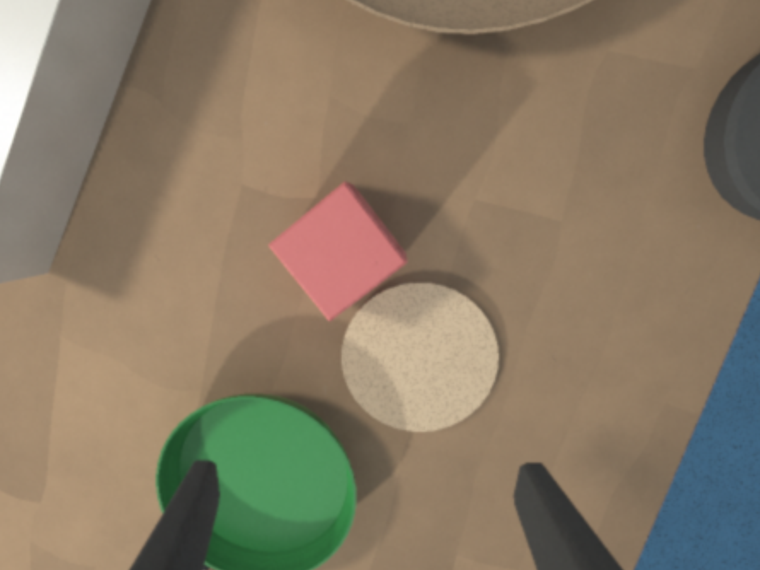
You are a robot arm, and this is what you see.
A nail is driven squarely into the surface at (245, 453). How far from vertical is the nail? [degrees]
0
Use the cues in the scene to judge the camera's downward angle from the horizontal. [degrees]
81
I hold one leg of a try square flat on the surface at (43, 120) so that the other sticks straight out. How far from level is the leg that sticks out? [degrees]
0
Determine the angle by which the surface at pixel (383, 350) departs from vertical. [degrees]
90
